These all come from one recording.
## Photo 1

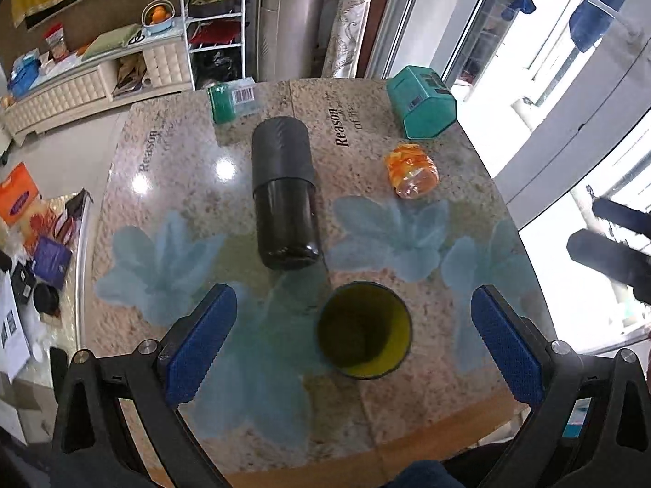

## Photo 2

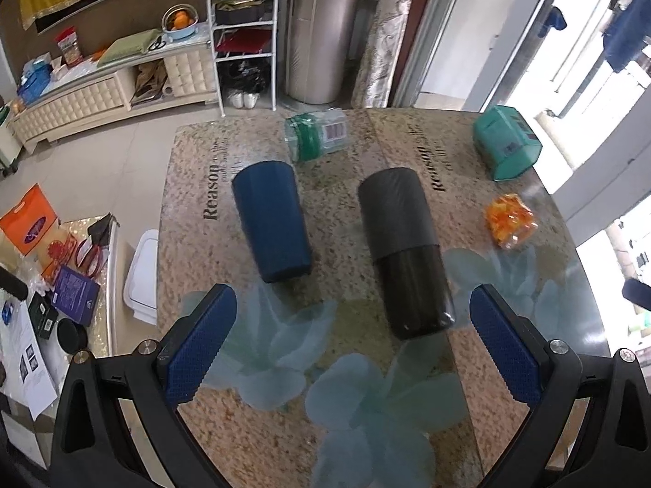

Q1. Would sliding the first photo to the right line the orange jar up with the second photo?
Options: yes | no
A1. yes

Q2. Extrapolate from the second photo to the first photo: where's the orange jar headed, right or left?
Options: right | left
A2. left

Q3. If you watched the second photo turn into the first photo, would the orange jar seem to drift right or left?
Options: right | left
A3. left

